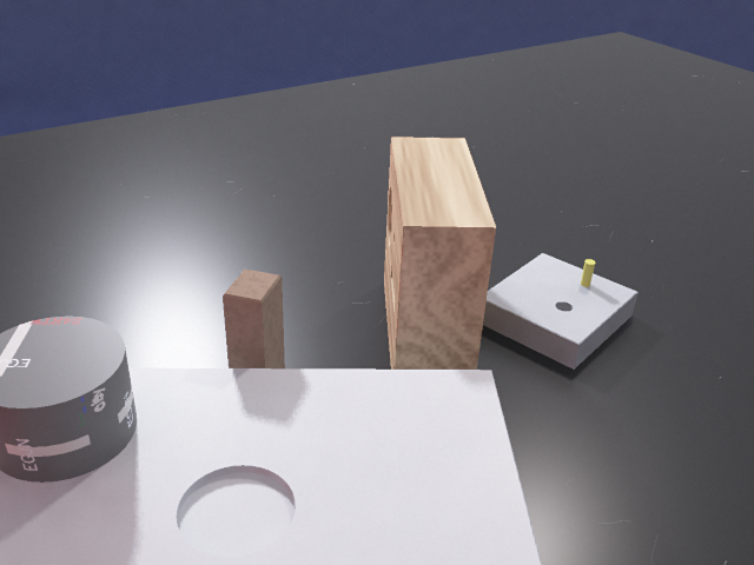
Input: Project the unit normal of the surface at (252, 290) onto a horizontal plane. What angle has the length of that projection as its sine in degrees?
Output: 0 degrees
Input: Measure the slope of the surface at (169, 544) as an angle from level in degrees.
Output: 0 degrees
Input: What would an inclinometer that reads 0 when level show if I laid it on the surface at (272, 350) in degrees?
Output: 90 degrees
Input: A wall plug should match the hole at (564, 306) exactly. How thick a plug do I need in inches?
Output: 0.4 inches
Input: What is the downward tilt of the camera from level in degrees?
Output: 32 degrees
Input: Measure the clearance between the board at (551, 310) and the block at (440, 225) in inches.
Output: 0.4 inches
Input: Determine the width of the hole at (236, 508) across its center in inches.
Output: 1.4 inches
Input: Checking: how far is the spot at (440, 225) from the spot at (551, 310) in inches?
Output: 4.3 inches
